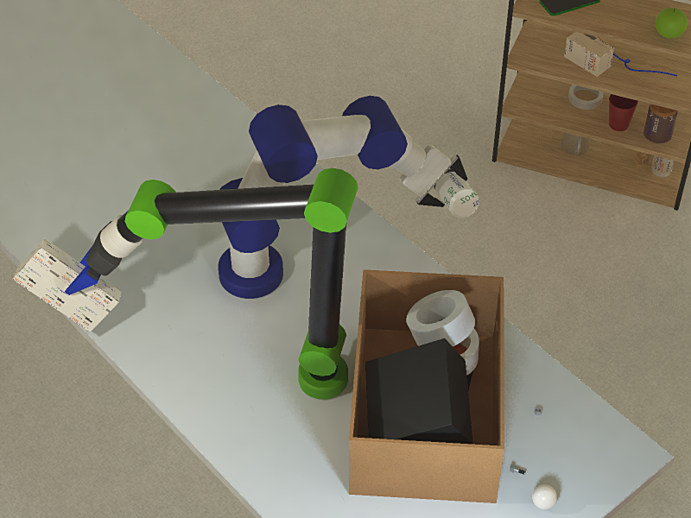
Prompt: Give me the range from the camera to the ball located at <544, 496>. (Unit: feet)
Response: 8.0 ft.

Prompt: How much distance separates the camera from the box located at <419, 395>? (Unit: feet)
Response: 8.0 ft.

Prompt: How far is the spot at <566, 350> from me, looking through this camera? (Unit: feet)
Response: 12.5 ft.

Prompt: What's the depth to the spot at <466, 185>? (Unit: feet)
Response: 9.3 ft.

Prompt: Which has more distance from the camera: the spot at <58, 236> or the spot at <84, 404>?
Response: The spot at <84, 404>.

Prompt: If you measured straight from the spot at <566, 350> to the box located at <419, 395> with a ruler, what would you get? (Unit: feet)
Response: 4.8 ft.

